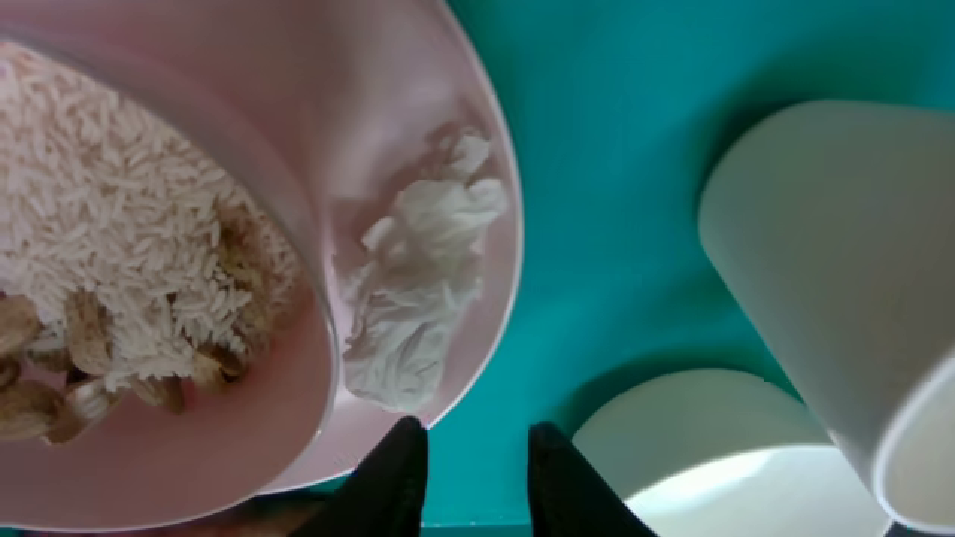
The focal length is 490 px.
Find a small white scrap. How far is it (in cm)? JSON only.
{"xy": [426, 291], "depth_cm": 12.2}
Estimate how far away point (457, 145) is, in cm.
11.2
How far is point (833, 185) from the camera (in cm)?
9.9
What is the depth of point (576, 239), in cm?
15.0
